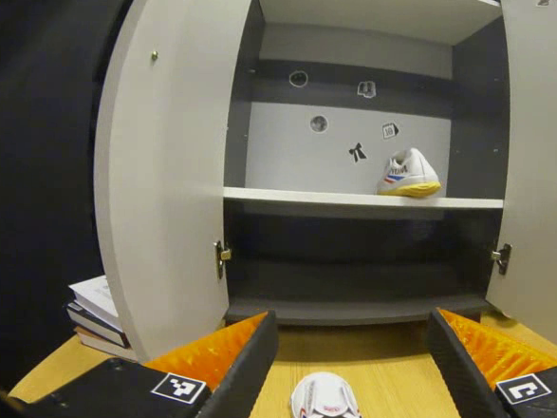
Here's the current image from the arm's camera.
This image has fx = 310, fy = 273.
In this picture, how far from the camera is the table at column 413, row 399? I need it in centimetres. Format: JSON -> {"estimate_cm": 33.3}
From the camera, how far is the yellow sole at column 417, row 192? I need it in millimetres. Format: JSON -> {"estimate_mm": 392}
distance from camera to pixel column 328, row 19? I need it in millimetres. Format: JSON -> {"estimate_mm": 542}
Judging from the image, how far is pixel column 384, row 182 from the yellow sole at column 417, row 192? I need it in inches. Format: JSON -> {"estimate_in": 3.2}
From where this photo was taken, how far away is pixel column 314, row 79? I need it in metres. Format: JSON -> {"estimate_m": 0.619}
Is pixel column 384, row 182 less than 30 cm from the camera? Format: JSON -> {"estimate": false}
